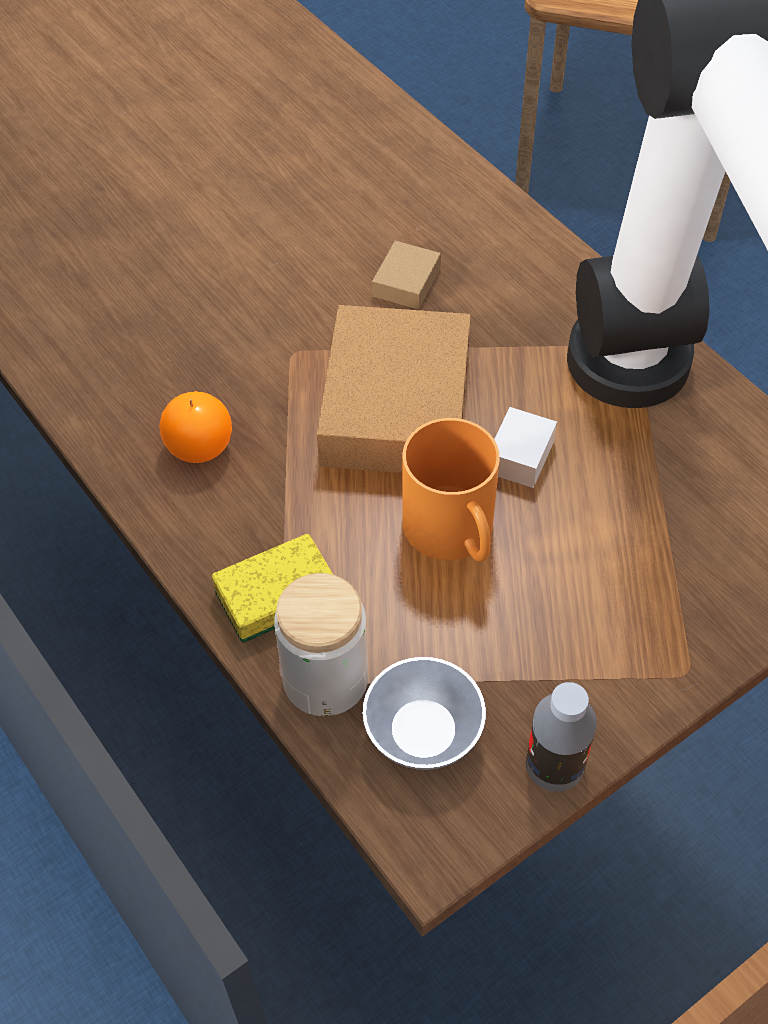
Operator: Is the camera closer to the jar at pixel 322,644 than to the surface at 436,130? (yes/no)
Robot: Yes.
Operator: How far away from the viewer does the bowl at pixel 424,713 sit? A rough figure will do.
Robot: 4 ft.
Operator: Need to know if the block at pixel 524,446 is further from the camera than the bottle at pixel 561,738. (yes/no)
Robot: Yes.
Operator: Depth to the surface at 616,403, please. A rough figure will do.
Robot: 5 ft.
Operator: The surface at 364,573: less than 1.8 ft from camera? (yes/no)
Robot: No.
